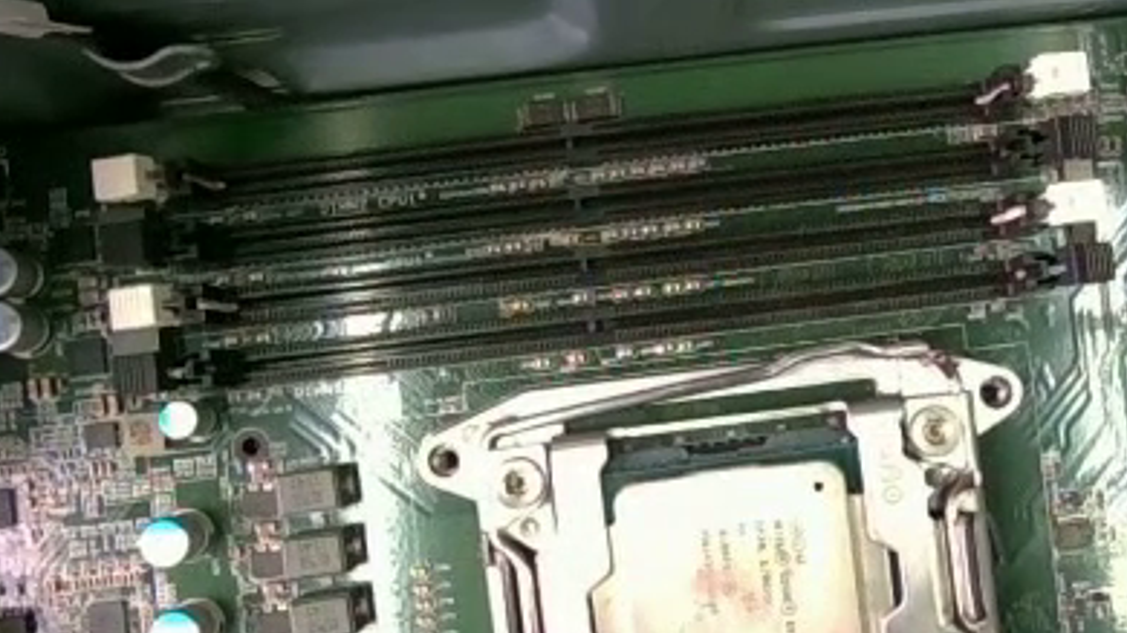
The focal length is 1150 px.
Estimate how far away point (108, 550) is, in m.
0.190
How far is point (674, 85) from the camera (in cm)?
19.5
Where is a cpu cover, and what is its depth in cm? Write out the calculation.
Position in the image: (573, 617)
Endpoints: (495, 627), (991, 561)
Span in the image = √((991 - 495)² + (627 - 561)²) = 500 px
Actual span ≈ 8.3 cm
Depth = focal length · actual span / span in the image = 1150 · 8.3 / 500 = 19.1 cm
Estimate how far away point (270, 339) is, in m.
0.190
